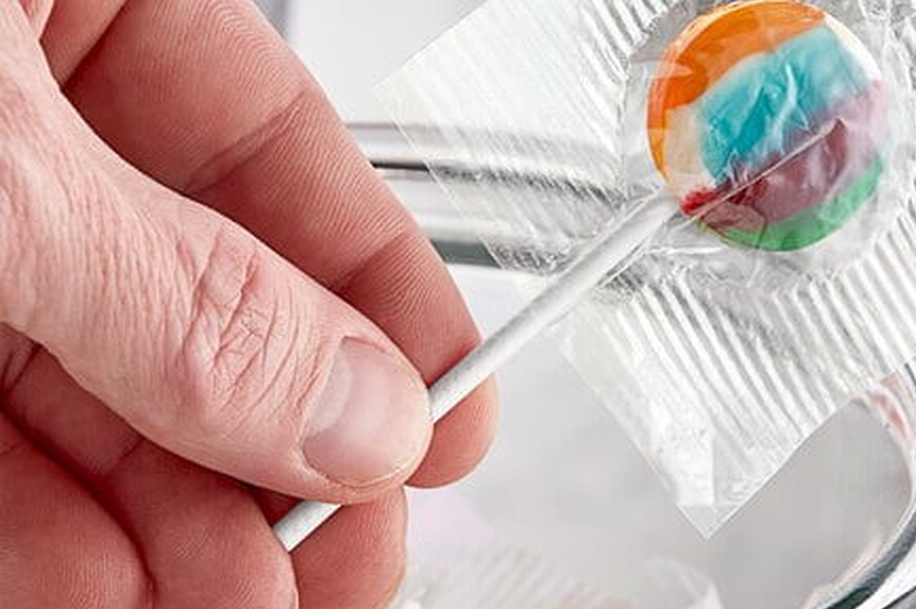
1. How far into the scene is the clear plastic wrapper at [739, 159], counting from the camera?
Approximately 41.2 centimetres.
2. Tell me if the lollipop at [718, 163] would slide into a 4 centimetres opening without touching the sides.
Yes
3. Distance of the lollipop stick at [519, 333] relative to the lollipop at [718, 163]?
~2.9 centimetres
